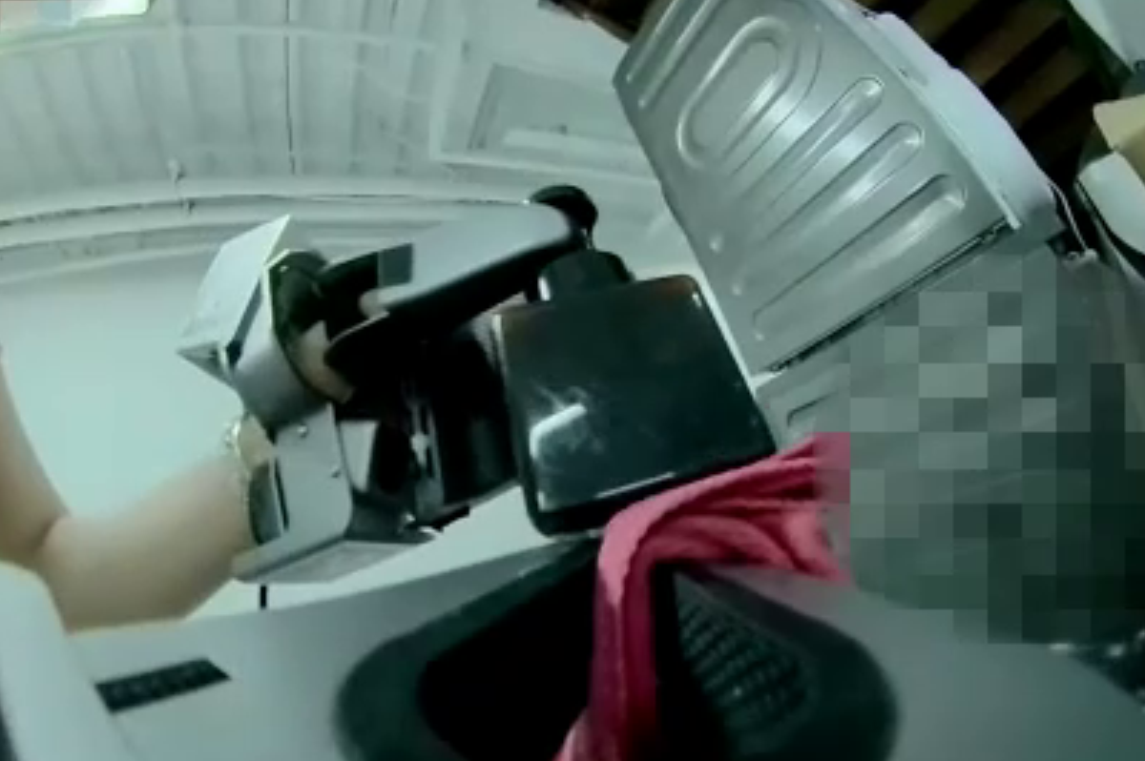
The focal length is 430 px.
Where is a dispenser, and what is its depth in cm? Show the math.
Location: (622, 399)
Edge pixels: (511, 422), (719, 334)
Apparent span = sqrt((719 - 511)**2 + (422 - 334)**2) = 226 px
Actual span ~ 6.2 cm
Depth = focal length * actual span / apparent span = 430 * 6.2 / 226 = 11.8 cm
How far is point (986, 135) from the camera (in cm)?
42.3
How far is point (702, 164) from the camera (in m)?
0.78
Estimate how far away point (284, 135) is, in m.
1.52
